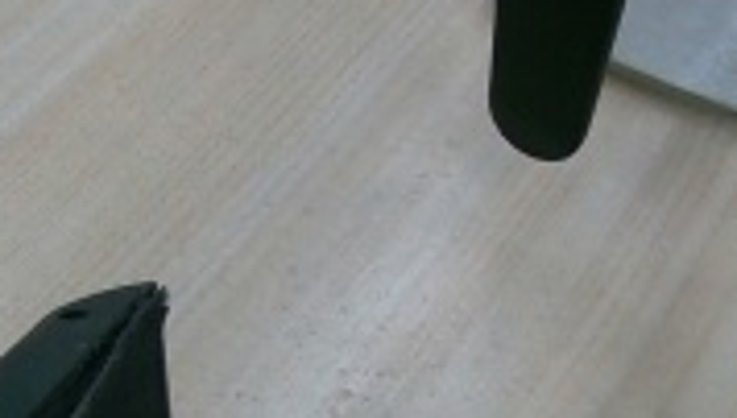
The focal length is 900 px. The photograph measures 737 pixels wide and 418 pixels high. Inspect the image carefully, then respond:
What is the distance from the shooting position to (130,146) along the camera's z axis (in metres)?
0.17

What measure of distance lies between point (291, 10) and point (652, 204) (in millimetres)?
81

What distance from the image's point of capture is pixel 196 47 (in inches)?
7.02

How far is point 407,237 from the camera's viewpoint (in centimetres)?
15.0

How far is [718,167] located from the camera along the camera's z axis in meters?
0.15

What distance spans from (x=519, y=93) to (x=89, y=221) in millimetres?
78

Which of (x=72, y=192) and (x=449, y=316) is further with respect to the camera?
(x=72, y=192)

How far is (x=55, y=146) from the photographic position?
167mm

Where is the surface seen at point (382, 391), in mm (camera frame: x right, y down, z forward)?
(2, 28, 135)

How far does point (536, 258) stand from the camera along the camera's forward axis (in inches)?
5.72

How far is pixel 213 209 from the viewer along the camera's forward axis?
0.16 meters

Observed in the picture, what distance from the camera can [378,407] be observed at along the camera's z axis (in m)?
0.13

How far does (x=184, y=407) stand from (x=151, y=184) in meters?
0.04

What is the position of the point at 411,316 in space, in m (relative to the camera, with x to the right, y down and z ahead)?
(0.007, 0.017, 0.141)

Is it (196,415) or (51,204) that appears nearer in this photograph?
(196,415)

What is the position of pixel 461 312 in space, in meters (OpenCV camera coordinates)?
(0.015, 0.016, 0.141)

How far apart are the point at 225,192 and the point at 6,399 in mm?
87

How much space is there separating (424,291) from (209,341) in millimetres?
35

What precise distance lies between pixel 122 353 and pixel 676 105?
0.375ft

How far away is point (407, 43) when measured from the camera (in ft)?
0.57
